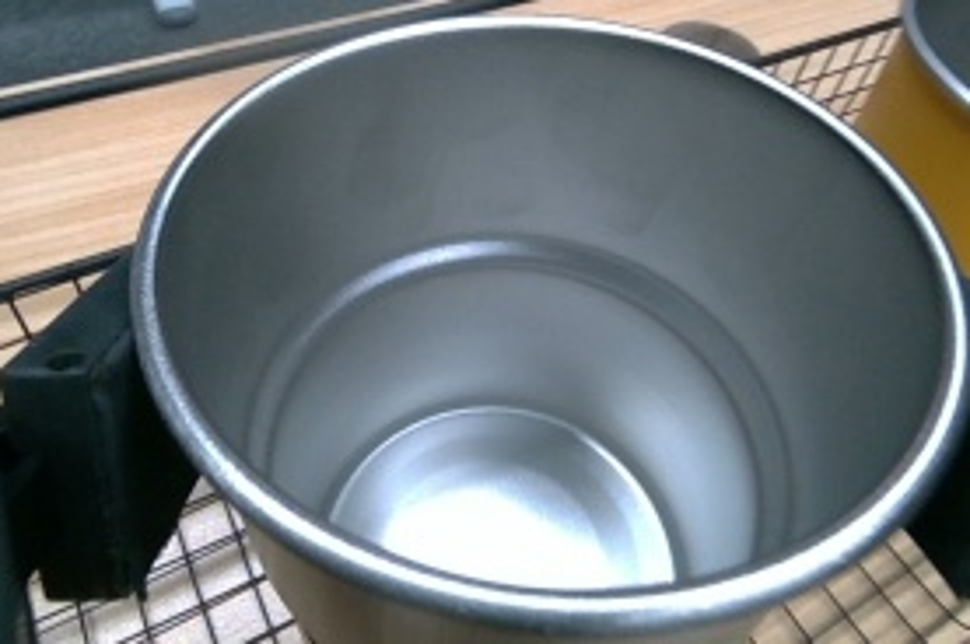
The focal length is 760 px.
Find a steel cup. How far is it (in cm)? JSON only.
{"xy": [555, 330], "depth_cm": 13.1}
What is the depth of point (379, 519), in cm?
12.2
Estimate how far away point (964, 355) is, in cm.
6.3
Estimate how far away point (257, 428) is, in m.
0.094
